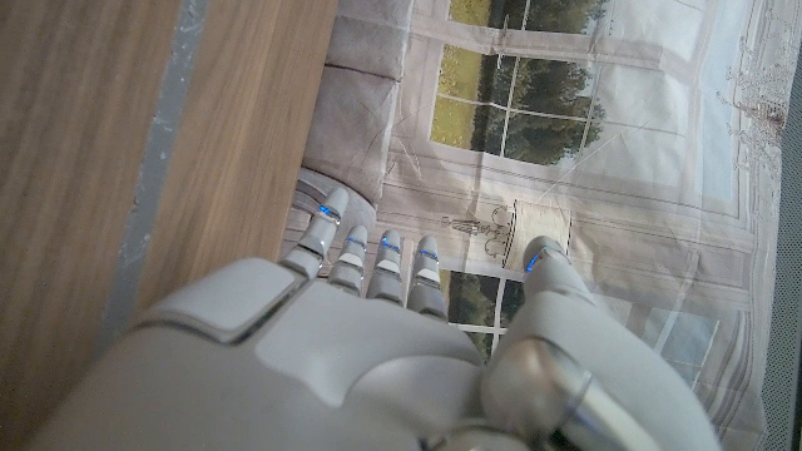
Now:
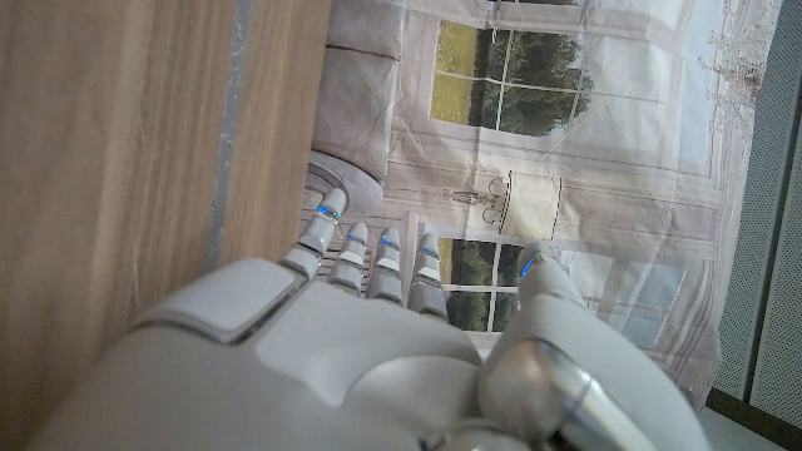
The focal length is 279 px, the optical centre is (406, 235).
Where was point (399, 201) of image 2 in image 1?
[393, 226]
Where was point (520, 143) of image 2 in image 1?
[526, 171]
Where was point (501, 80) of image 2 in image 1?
[506, 106]
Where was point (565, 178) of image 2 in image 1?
[576, 211]
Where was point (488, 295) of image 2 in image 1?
[489, 337]
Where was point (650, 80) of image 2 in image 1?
[667, 111]
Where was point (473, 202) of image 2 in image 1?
[474, 231]
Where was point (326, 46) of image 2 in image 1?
[325, 64]
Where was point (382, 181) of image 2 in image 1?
[376, 203]
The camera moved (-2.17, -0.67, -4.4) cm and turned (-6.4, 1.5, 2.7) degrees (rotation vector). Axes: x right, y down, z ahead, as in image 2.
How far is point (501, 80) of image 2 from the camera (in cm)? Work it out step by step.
Match in image 1: (506, 106)
Lens distortion: small, but non-square pixels can throw off triangulation
Estimated depth: about 48.9 cm
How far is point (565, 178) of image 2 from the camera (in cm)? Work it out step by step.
Match in image 1: (576, 211)
Lens distortion: small
Without the rotation = (576, 211) rotated by (6.4, -1.5, -2.7) degrees = (567, 172)
Disparity in y = 172 - 178 = -6 px, too small to triangulate
Estimated depth: about 52.3 cm
